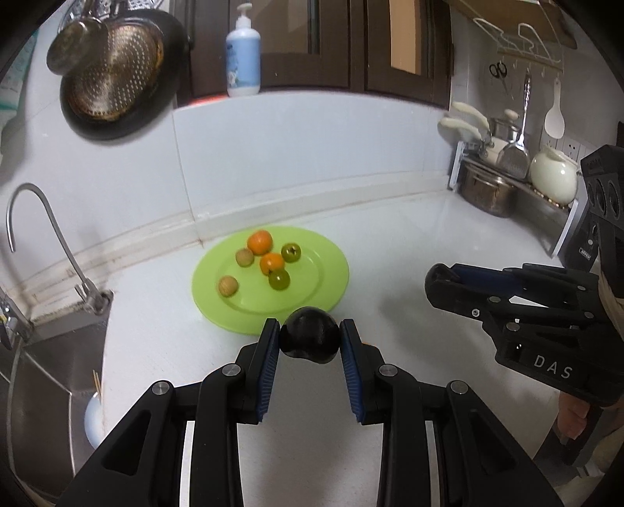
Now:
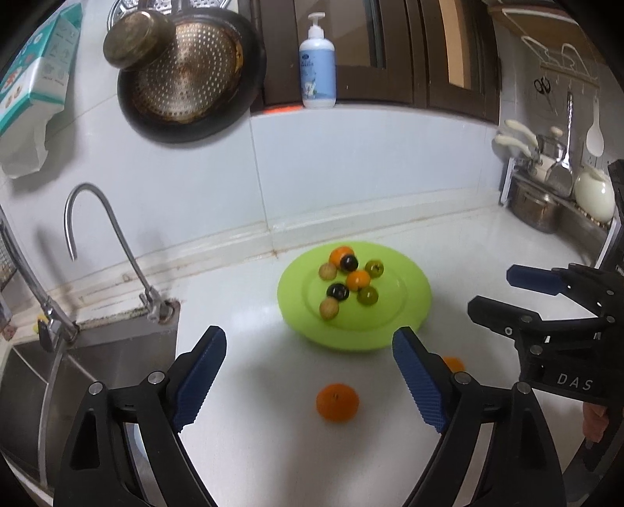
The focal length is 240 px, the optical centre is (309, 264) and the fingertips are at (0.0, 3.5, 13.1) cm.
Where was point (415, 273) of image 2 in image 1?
[336, 257]
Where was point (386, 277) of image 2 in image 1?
[305, 261]
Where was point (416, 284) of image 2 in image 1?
[335, 268]
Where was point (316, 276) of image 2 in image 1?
[233, 262]
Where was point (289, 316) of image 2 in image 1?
[201, 303]
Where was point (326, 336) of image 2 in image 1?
[233, 321]
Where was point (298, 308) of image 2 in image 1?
[210, 294]
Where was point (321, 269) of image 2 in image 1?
[237, 254]
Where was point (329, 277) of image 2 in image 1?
[244, 263]
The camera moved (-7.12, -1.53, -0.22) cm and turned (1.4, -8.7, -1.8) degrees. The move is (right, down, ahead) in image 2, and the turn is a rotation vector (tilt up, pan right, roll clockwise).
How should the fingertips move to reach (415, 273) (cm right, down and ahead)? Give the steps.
Match in image 1: (336, 257)
Lens distortion: too large to triangulate
Depth: about 34.1 cm
Right of the camera: about 16.3 cm
Down from the camera: about 1.4 cm
Offset = (right, down, depth) - fingertips = (16.3, 1.4, 34.1) - (0.0, 3.5, 13.1) = (16.3, -2.1, 21.0) cm
If I closed now, would that point be between the fingertips? no
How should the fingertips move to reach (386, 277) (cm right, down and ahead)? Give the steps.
Match in image 1: (305, 261)
Lens distortion: too large to triangulate
Depth: about 35.7 cm
Right of the camera: about 12.0 cm
Down from the camera: about 2.1 cm
Offset = (right, down, depth) - fingertips = (12.0, 2.1, 35.7) - (0.0, 3.5, 13.1) = (12.0, -1.4, 22.6) cm
If I closed now, would that point be between the fingertips? no
